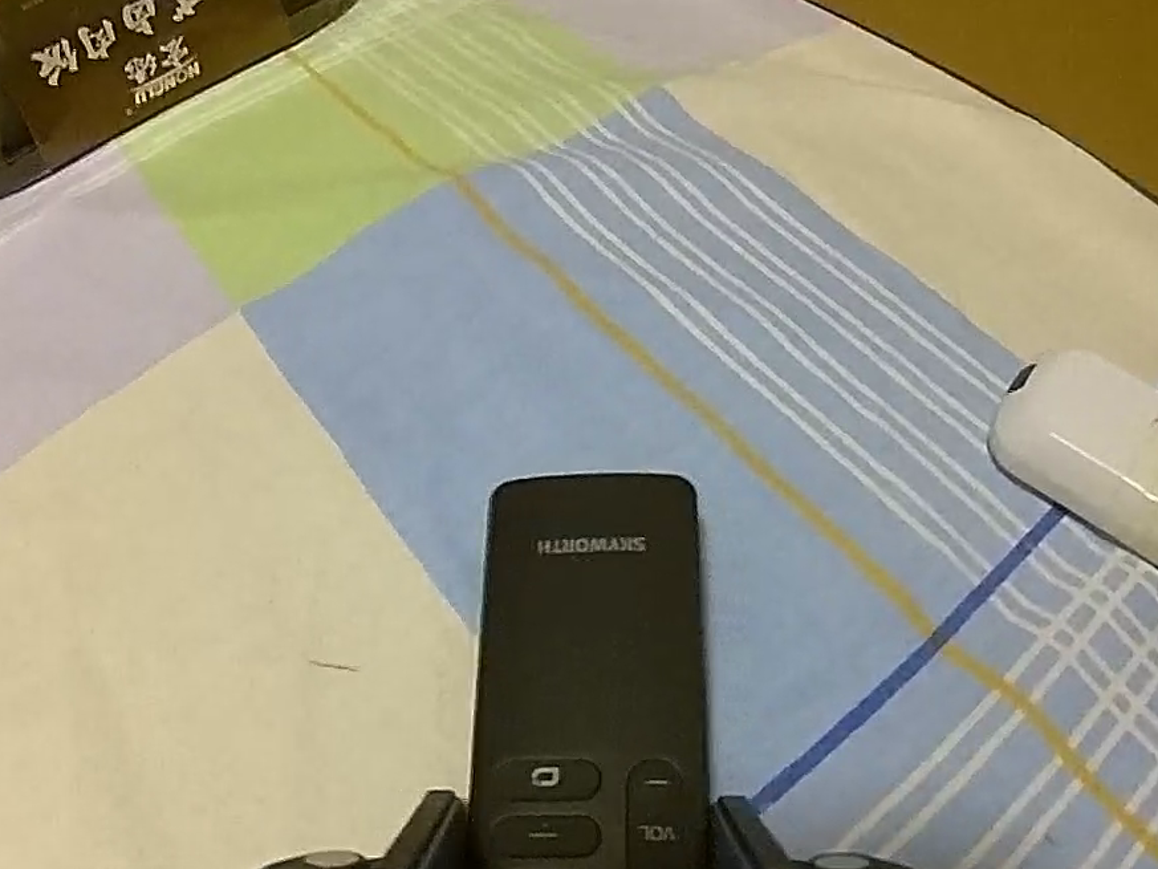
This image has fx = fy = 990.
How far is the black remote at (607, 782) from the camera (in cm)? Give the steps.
True span ~ 3.8 cm
Edges: (471, 782), (707, 782)
Span in the image = 707 - 471 = 236 px
Depth = focal length * true span / span in the image = 990 * 3.8 / 236 = 15.9 cm
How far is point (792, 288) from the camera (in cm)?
23.3
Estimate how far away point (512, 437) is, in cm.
21.1
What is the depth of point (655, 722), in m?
0.159
